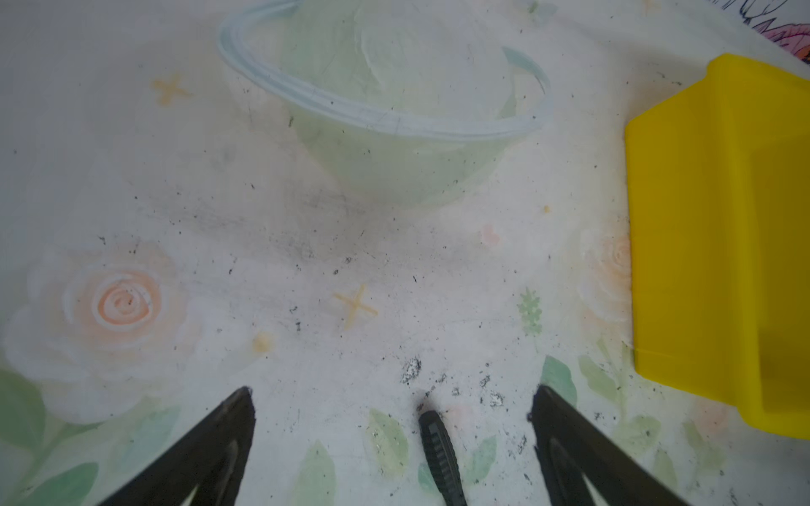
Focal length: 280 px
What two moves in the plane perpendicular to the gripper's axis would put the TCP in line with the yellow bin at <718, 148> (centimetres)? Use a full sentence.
Move the gripper 22.6 cm to the right and 5.5 cm up.

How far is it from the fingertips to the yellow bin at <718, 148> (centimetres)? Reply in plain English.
Distance from the fingertips to the yellow bin at <718, 148>: 27.2 cm.

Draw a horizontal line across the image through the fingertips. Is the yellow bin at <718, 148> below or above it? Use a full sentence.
The yellow bin at <718, 148> appears above the fingertips in the image.

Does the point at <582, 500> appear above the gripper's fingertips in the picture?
No.

